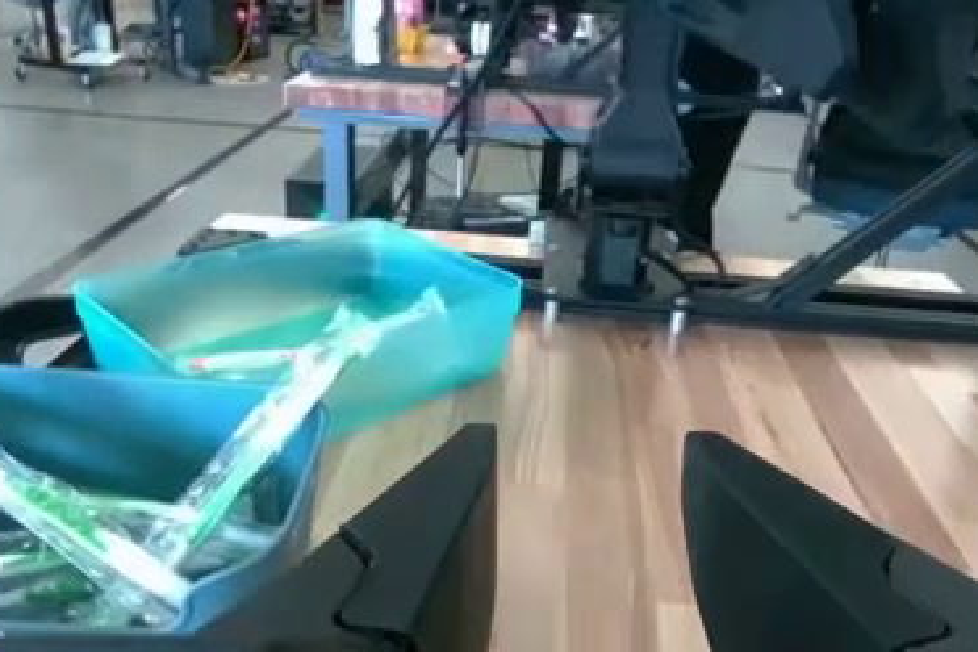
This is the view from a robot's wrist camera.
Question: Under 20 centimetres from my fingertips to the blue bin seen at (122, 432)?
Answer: No

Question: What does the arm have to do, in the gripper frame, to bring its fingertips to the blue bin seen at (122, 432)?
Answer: Left by 21.2 centimetres, down by 14.0 centimetres, forward by 29.2 centimetres

